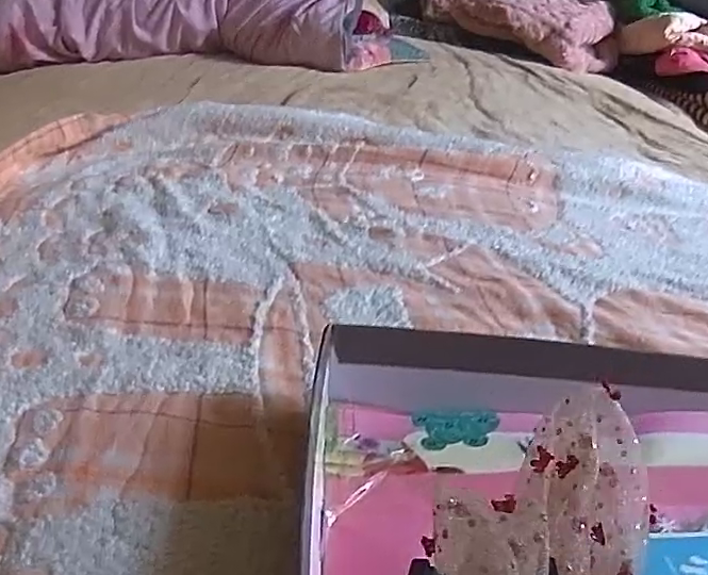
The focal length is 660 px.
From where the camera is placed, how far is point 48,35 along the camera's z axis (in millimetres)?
1060

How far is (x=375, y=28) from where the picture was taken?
59.46 inches

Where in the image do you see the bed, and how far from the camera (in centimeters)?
(59, 344), 30.1 centimeters

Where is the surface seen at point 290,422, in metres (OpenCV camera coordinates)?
(-0.026, 0.053, 0.262)

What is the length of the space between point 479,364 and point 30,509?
0.188 m

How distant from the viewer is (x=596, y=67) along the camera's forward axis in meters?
1.513

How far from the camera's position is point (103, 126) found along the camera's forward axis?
0.595 m

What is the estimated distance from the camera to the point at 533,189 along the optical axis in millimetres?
577

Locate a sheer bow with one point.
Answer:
(538, 557)

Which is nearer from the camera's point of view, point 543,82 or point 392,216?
point 392,216

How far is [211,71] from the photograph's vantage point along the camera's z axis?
100.8 centimetres

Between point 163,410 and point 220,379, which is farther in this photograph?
point 220,379

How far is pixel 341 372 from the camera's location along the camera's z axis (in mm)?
267

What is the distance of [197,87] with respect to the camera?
892mm

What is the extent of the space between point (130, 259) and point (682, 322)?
1.139 ft

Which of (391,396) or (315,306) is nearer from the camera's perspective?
(391,396)

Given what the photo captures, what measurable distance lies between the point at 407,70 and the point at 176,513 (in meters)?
1.047

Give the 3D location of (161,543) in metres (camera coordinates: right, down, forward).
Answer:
(-0.067, 0.080, 0.200)

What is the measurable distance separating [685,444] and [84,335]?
11.50 inches
